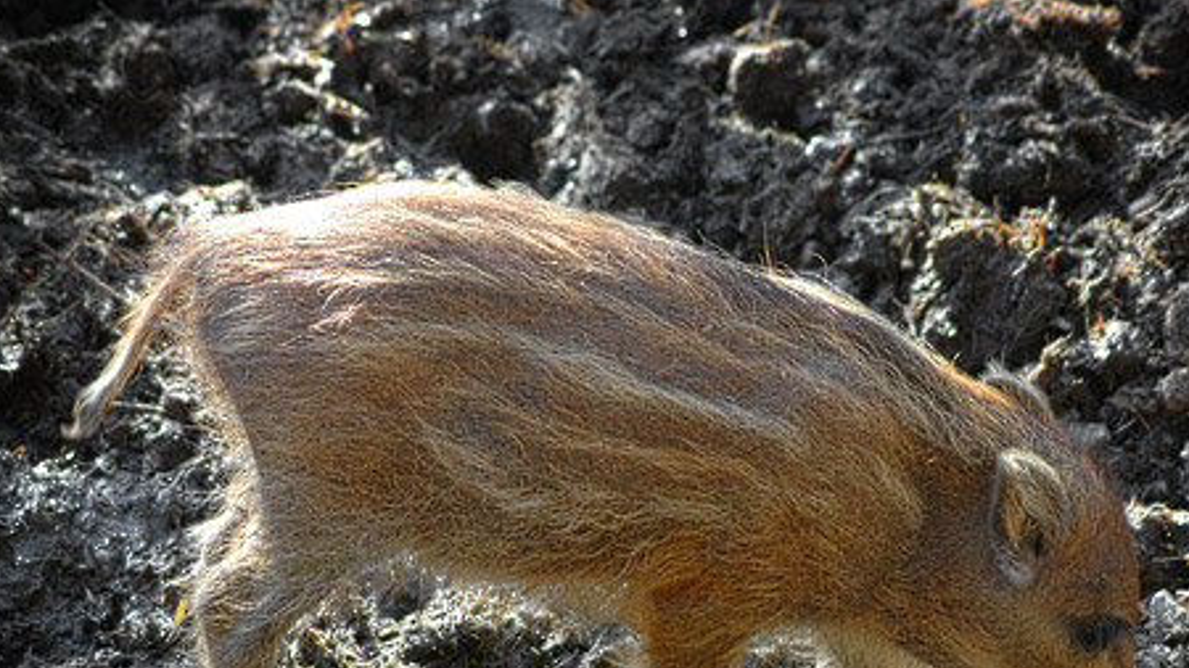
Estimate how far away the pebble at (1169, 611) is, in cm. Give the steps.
Endpoints: (1166, 589), (1166, 638)
True size ~ 13.6 cm
Size in pixels = 638 - 589 = 49 px
Focal length ~ 1380 px
Distance from the camera = focal length * true size / size in pixels = 1380 * 13.6 / 49 = 383.0 cm
